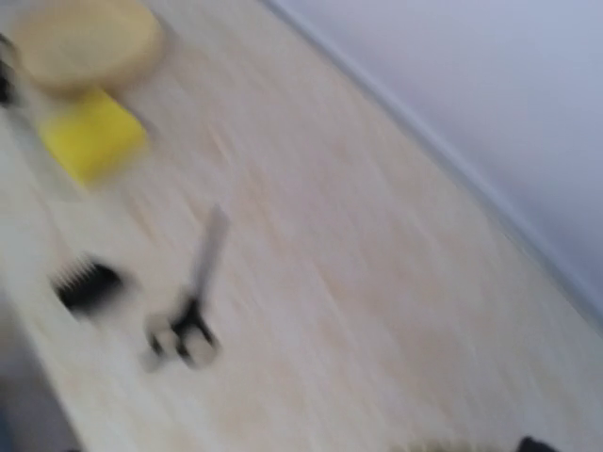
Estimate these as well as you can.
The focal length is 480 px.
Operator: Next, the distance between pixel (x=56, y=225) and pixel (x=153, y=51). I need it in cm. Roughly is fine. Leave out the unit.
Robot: 26
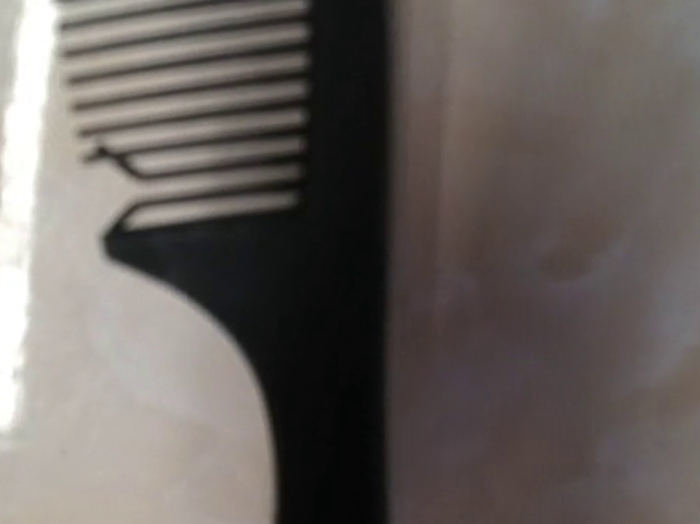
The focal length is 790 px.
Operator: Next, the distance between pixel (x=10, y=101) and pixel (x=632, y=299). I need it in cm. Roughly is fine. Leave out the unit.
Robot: 8
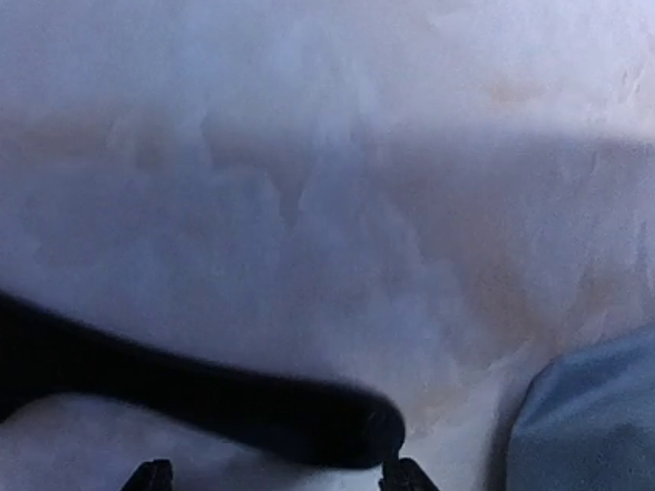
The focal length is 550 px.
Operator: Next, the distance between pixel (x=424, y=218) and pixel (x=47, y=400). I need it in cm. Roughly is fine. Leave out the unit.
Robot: 8
